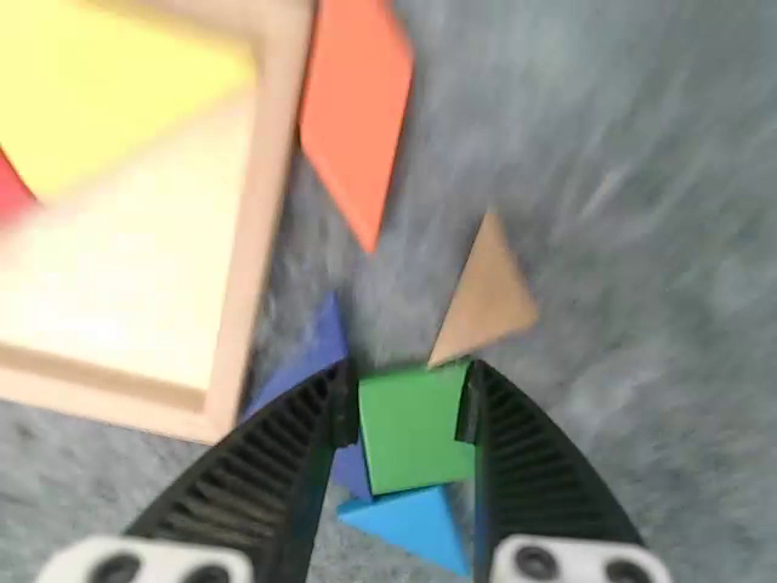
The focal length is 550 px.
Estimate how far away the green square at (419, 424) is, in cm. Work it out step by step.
True span ≈ 3.7 cm
Edges: (411, 369), (430, 486)
Apparent span = √((430 - 411)² + (486 - 369)²) = 119 px
Distance = focal length · true span / apparent span = 550 · 3.7 / 119 = 17.1 cm
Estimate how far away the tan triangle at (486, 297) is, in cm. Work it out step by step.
True span ≈ 2.4 cm
Edges: (457, 286), (537, 317)
Apparent span = √((537 - 457)² + (317 - 286)²) = 86 px
Distance = focal length · true span / apparent span = 550 · 2.4 / 86 = 15.3 cm
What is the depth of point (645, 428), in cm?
17.2
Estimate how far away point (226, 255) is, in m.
0.157
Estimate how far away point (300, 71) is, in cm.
13.9
